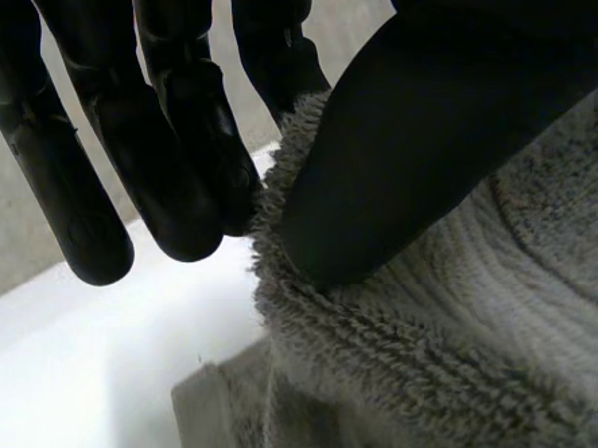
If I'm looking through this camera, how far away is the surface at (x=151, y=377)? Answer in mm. 210 mm.
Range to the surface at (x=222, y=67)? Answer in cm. 50.4 cm.
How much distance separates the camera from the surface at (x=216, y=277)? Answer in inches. 11.0 in.
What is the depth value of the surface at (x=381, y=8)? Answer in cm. 55.4 cm.
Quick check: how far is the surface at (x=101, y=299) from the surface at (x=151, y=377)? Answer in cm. 13.8 cm.
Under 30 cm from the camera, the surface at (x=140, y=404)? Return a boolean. True
